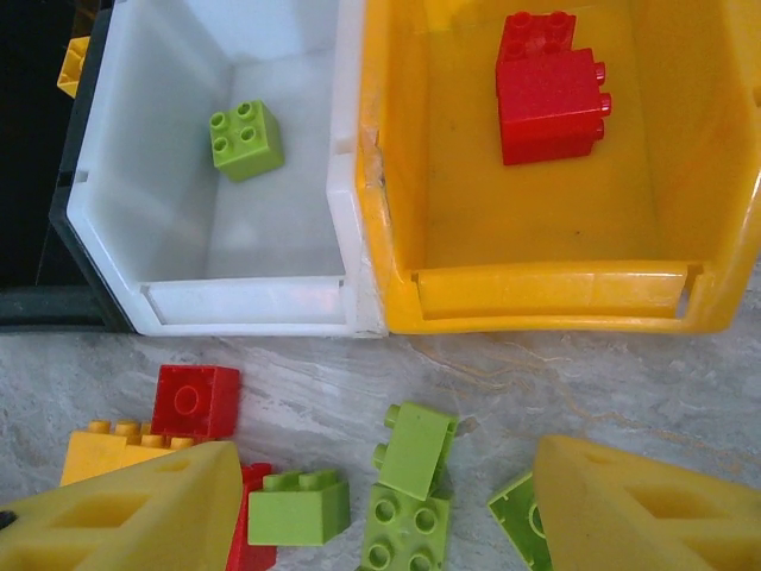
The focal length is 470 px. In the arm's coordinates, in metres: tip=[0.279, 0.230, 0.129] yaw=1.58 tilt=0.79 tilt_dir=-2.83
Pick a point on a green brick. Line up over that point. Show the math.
Green brick: pixel (410, 464)
Where the gripper would land: (464, 445)
Offset right in the image ~ -0.016 m
Offset up in the image ~ -0.006 m
Image right, in the arm's axes = (cos(yaw), sin(yaw)) = (cos(1.58), sin(1.58)) = (-0.009, 1.000)
Image up, in the arm's axes = (-sin(yaw), cos(yaw)) = (-1.000, -0.009)
Move = offset right * image right + offset up * image up = -0.016 * (-0.009, 1.000) + (-0.006) * (-1.000, -0.009) = (0.006, -0.016) m
New position = tip + move = (0.279, 0.230) + (0.006, -0.016) = (0.285, 0.214) m
Distance to move = sqrt(0.006**2 + (-0.016)**2) = 0.017 m
Lined up already (within 0.02 m)? 0.017 < 0.02, so yes
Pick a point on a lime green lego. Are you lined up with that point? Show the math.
Lime green lego: pixel (246, 145)
Where the gripper would land: (464, 445)
Offset right in the image ~ -0.098 m
Offset up in the image ~ 0.148 m
Image right, in the arm's axes = (cos(yaw), sin(yaw)) = (cos(1.58), sin(1.58)) = (-0.009, 1.000)
Image up, in the arm's axes = (-sin(yaw), cos(yaw)) = (-1.000, -0.009)
Move = offset right * image right + offset up * image up = -0.098 * (-0.009, 1.000) + 0.148 * (-1.000, -0.009) = (-0.147, -0.099) m
New position = tip + move = (0.279, 0.230) + (-0.147, -0.099) = (0.132, 0.131) m
Distance to move = sqrt((-0.147)**2 + (-0.099)**2) = 0.177 m
Lined up (within 0.02 m)? 0.177 >= 0.02, so no
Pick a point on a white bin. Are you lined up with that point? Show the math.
White bin: pixel (202, 255)
Where the gripper would land: (464, 445)
Offset right in the image ~ -0.131 m
Offset up in the image ~ 0.098 m
Image right, in the arm's axes = (cos(yaw), sin(yaw)) = (cos(1.58), sin(1.58)) = (-0.009, 1.000)
Image up, in the arm's axes = (-sin(yaw), cos(yaw)) = (-1.000, -0.009)
Move = offset right * image right + offset up * image up = -0.131 * (-0.009, 1.000) + 0.098 * (-1.000, -0.009) = (-0.097, -0.132) m
New position = tip + move = (0.279, 0.230) + (-0.097, -0.132) = (0.182, 0.098) m
Distance to move = sqrt((-0.097)**2 + (-0.132)**2) = 0.164 m
Lined up (within 0.02 m)? 0.164 >= 0.02, so no
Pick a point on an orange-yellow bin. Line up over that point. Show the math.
Orange-yellow bin: pixel (635, 237)
Where the gripper would land: (464, 445)
Offset right in the image ~ 0.079 m
Offset up in the image ~ 0.082 m
Image right, in the arm's axes = (cos(yaw), sin(yaw)) = (cos(1.58), sin(1.58)) = (-0.009, 1.000)
Image up, in the arm's axes = (-sin(yaw), cos(yaw)) = (-1.000, -0.009)
Move = offset right * image right + offset up * image up = 0.079 * (-0.009, 1.000) + 0.082 * (-1.000, -0.009) = (-0.083, 0.078) m
New position = tip + move = (0.279, 0.230) + (-0.083, 0.078) = (0.196, 0.308) m
Distance to move = sqrt((-0.083)**2 + 0.078**2) = 0.114 m
Lined up already (within 0.02 m)? 0.114 >= 0.02, so no
